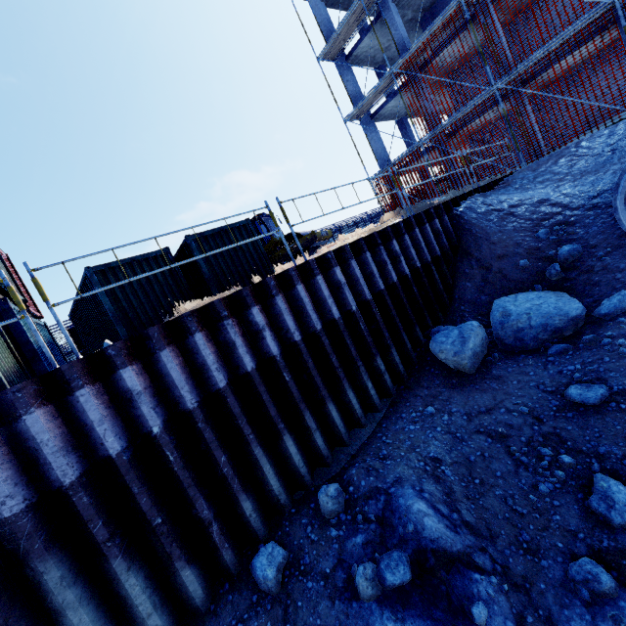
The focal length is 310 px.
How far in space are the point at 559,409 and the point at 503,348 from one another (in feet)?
5.69

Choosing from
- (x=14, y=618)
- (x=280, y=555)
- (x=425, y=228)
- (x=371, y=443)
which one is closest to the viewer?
(x=14, y=618)

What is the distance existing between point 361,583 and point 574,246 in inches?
308

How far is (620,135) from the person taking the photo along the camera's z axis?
9820 millimetres

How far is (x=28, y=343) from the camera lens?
8.20m

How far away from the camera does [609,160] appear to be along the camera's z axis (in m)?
9.15

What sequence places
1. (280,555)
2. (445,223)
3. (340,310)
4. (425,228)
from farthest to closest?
1. (445,223)
2. (425,228)
3. (340,310)
4. (280,555)

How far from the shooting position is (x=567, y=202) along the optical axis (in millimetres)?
8102

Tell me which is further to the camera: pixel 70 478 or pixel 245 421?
pixel 245 421

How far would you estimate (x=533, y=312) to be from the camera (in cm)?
595

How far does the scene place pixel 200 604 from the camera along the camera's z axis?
4.05 metres

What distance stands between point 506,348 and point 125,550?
272 inches

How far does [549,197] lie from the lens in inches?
340

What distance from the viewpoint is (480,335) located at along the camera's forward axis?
613 centimetres

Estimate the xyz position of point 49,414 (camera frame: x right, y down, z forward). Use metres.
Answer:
(-3.05, 1.17, 3.62)

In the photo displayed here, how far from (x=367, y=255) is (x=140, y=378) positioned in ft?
15.9

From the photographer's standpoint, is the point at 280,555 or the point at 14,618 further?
the point at 280,555

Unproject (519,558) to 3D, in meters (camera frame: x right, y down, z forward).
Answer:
(2.42, 2.86, 3.65)

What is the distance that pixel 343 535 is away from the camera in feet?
14.1

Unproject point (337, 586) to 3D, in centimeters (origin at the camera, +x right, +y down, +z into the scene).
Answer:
(31, 338, 387)

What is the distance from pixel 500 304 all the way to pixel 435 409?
2.60 m

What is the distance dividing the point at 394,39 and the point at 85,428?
23219mm

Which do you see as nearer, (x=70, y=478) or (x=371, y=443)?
(x=70, y=478)
